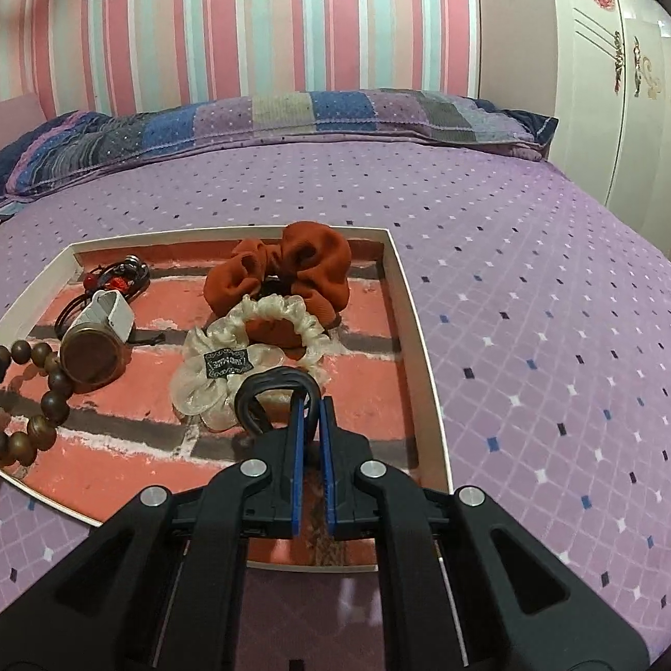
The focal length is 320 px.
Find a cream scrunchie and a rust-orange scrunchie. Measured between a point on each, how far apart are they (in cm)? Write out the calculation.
Cream scrunchie: at (196, 395), depth ≈ 16.1 cm
Rust-orange scrunchie: at (311, 259), depth ≈ 18.2 cm
Offset in the image plane ≈ 9.7 cm
Depth offset = 18.2 - 16.1 = 2.1 cm
Straight-line distance = √(offset in the image plane² + depth offset²) = √(9.7² + 2.1²) = 9.9 cm
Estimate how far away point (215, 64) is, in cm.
101.7
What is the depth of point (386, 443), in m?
0.151
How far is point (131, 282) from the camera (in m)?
0.242
